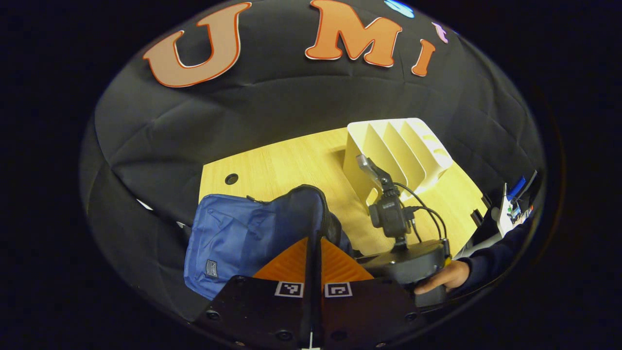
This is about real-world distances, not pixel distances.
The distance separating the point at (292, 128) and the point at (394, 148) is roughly 40.1cm.
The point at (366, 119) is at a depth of 68.4cm.
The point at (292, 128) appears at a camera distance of 60.4cm.
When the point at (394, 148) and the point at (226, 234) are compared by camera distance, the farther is the point at (394, 148).
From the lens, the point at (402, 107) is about 64.4cm away.
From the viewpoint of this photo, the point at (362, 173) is 42.0cm away.
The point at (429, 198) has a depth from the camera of 45.7cm.
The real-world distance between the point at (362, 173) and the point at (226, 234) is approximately 39.9cm.
